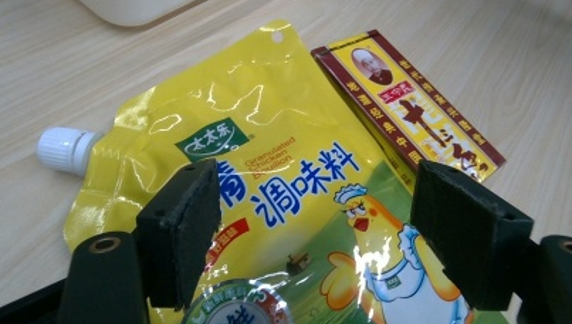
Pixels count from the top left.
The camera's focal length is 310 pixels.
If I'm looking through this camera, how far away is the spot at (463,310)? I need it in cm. 13.2 cm or so.
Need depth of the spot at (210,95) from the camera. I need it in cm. The depth is 16.9 cm.
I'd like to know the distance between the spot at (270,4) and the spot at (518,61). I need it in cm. About 22.7 cm, straight-line.
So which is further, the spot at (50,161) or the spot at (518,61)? The spot at (518,61) is further away.
